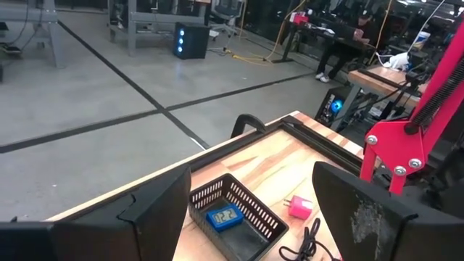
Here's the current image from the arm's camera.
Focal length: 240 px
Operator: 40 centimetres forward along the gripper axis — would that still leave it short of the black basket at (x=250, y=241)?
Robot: no
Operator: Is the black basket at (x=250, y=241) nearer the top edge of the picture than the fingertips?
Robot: no
